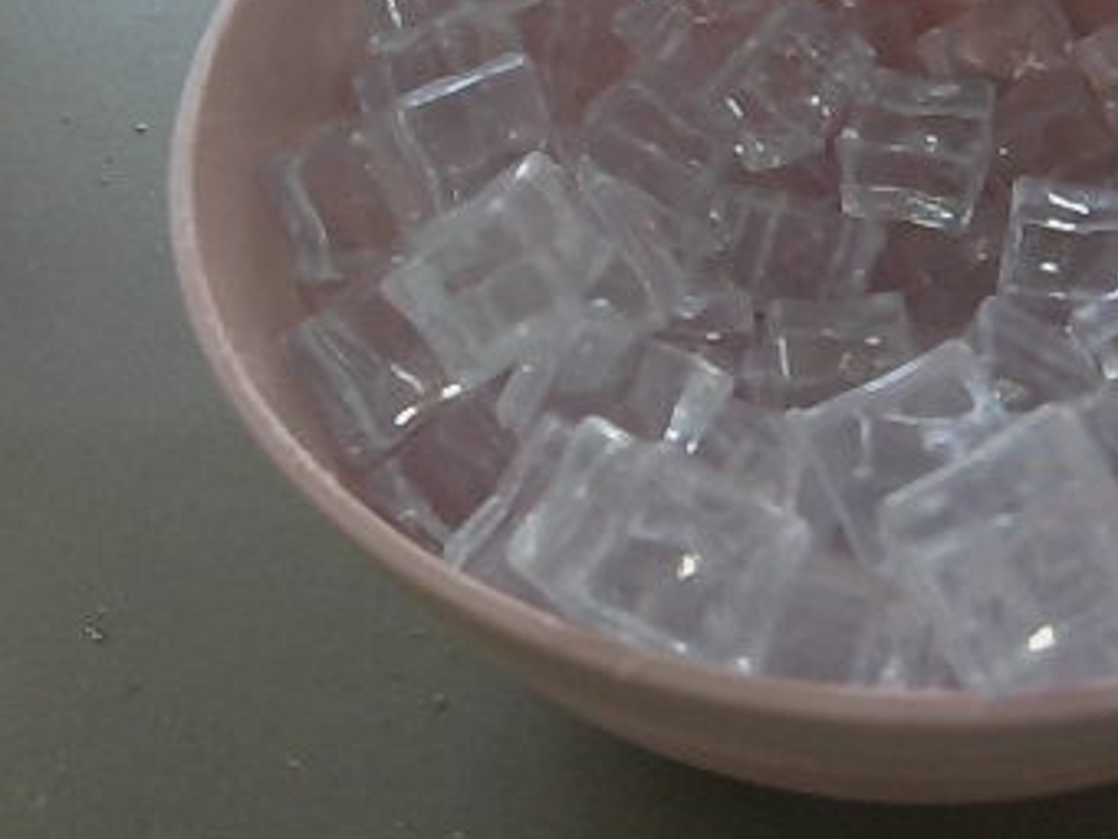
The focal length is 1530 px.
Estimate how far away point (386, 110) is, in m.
0.25
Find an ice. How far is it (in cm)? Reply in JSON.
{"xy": [919, 136], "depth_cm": 26.5}
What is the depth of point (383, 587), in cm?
27.1
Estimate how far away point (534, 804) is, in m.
0.24
